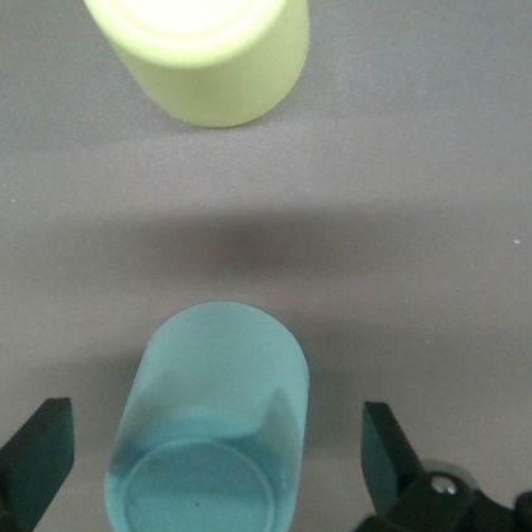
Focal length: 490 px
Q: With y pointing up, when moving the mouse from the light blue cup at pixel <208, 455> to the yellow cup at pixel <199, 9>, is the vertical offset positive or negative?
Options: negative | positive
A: positive
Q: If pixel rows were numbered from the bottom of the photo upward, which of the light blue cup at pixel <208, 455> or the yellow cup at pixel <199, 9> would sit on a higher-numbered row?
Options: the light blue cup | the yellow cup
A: the yellow cup
